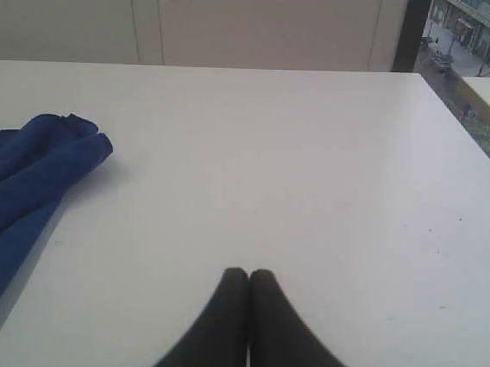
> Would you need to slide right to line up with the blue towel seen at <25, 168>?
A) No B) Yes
A
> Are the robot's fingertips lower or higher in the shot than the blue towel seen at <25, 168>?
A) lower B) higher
A
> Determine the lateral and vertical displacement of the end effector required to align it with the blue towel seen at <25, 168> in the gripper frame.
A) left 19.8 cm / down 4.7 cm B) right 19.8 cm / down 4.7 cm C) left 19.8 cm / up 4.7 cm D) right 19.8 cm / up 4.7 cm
A
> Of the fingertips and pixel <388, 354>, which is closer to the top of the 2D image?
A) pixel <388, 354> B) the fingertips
B
